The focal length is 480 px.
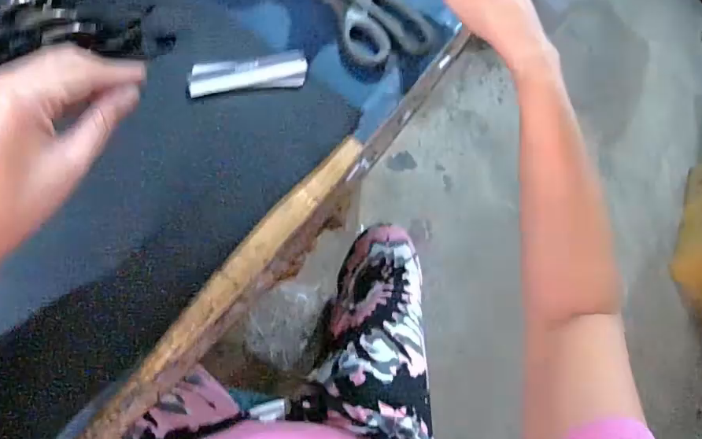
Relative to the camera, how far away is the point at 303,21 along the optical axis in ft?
1.235

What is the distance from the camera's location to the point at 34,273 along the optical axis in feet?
0.910

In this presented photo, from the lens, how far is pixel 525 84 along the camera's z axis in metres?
0.312

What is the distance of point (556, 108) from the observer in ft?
1.007

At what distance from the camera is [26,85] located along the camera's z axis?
0.179 meters
